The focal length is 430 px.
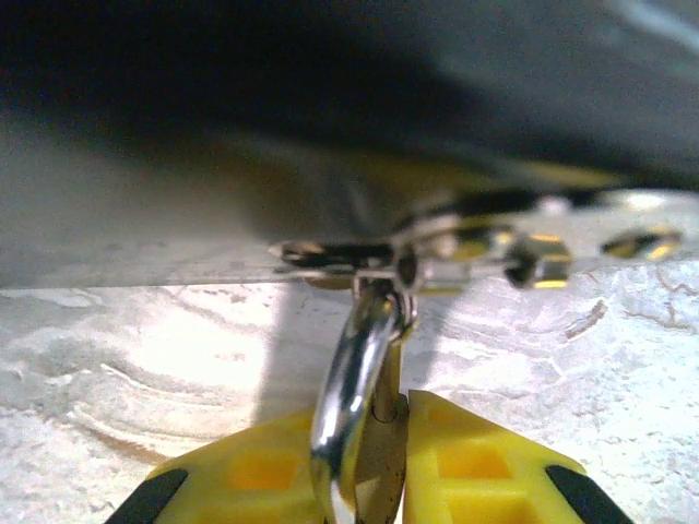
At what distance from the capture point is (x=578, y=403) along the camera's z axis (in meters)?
0.138

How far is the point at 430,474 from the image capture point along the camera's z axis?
0.062 m

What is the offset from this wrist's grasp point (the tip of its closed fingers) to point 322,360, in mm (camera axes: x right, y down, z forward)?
(-9, -12, 7)

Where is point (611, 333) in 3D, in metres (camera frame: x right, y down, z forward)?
(0.090, 0.025, 0.150)

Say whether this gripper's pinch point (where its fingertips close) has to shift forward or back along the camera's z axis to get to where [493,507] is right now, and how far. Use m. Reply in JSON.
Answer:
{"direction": "back", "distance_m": 0.035}

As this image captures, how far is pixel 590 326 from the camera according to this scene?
5.73 inches

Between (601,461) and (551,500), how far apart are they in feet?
0.347

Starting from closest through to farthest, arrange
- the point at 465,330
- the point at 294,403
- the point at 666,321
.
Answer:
the point at 294,403 → the point at 465,330 → the point at 666,321

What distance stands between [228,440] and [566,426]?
0.361 ft

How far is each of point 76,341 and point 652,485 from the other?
0.605 feet

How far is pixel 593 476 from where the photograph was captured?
0.450 ft

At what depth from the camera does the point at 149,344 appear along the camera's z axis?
0.276 ft

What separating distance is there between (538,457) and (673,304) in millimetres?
145

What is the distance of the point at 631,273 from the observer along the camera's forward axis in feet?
0.526

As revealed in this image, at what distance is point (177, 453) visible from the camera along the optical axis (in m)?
0.084

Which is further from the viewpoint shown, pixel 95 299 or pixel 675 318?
pixel 675 318

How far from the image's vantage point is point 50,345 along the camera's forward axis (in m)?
0.077

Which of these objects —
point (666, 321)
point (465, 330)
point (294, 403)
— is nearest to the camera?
point (294, 403)

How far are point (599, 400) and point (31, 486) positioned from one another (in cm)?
15.5

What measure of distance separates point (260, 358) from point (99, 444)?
0.033 m

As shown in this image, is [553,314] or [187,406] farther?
[553,314]

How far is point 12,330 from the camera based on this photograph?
7.4 centimetres

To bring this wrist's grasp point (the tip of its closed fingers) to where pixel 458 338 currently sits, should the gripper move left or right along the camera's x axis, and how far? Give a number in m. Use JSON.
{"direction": "right", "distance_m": 0.027}

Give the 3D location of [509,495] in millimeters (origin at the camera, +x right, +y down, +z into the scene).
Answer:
(21, 32, 58)

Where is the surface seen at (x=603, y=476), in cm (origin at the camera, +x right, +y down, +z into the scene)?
(8.2, 7.0, 13.9)

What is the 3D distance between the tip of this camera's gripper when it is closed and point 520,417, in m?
0.059

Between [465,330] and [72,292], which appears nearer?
[72,292]
